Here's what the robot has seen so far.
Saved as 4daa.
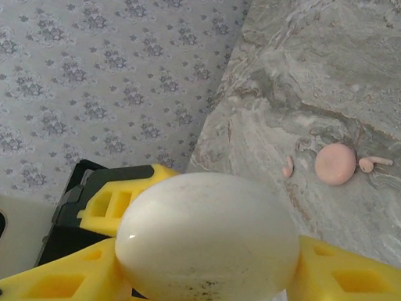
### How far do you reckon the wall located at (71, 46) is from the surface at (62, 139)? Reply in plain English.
Taking depth into account, the wall located at (71, 46) and the surface at (62, 139) are 19 cm apart.

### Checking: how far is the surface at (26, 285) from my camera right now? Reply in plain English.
Seen from the camera, the surface at (26, 285) lies at a depth of 7 cm.

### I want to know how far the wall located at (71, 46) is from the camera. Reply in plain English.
In camera coordinates, the wall located at (71, 46) has a depth of 60 cm.

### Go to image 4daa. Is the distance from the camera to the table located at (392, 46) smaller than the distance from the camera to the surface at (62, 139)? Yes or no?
yes

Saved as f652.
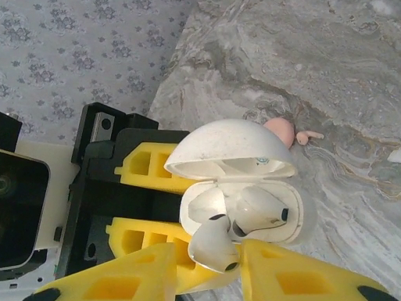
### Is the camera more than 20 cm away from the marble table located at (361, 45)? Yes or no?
yes

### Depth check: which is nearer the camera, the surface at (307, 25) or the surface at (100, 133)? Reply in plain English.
When the surface at (307, 25) and the surface at (100, 133) are compared by distance to the camera, the closer is the surface at (100, 133).

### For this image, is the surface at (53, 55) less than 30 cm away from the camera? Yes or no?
no

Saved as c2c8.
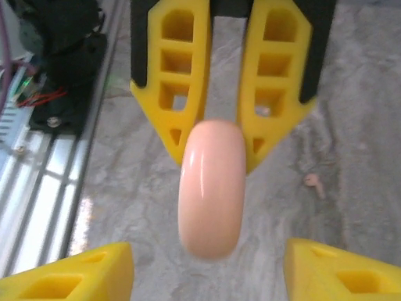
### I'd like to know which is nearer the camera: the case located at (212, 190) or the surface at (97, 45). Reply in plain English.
In the comparison between the case located at (212, 190) and the surface at (97, 45), the closer to the camera is the case located at (212, 190).

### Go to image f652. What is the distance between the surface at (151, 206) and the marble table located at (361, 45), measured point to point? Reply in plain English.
Straight-line distance, the surface at (151, 206) to the marble table located at (361, 45): 32 cm.

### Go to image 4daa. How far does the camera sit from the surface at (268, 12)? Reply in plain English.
As far as I can tell, the surface at (268, 12) is 61 cm from the camera.

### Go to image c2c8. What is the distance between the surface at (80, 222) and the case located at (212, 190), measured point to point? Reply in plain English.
The real-world distance between the surface at (80, 222) and the case located at (212, 190) is approximately 29 cm.

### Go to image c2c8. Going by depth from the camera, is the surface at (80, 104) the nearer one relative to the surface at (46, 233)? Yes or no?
no

